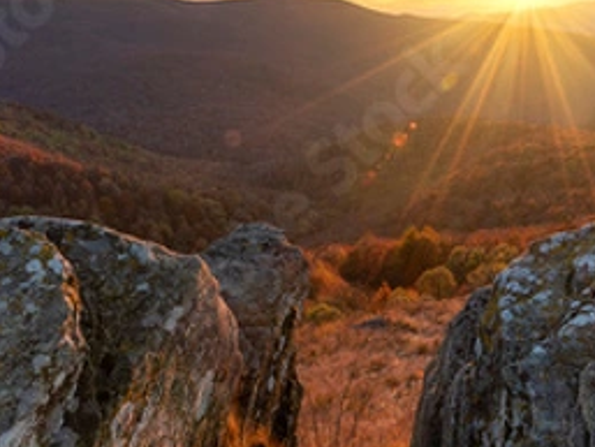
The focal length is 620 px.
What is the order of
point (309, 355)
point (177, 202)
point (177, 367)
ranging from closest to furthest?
point (177, 367), point (309, 355), point (177, 202)

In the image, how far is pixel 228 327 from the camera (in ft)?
22.6

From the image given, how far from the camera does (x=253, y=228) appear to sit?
1069 centimetres

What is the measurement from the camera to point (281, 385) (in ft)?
29.2

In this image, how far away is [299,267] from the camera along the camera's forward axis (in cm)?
1002

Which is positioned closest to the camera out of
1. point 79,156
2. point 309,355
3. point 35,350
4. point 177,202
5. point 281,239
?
point 35,350

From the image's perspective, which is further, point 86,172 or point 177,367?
point 86,172

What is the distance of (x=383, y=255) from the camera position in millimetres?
29949

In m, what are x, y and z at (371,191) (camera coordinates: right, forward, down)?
(6.78, 55.70, -2.91)

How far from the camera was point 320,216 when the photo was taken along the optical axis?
52.2 m

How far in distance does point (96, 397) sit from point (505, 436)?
3.24m

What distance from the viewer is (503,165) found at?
1779 inches

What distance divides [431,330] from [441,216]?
2475 cm

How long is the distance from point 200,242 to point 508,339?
107 feet

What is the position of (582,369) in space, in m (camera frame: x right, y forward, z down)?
(2.13, 4.55, 1.09)

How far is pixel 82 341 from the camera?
17.0ft

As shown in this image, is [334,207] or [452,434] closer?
[452,434]

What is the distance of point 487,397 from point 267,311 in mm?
4348

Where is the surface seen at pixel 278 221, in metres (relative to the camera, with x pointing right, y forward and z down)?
(-1.32, 49.13, -0.18)

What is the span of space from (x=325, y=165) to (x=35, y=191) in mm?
34731

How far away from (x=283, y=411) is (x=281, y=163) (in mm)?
62629

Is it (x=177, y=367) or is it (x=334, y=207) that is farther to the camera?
(x=334, y=207)

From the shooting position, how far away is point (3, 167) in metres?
37.0
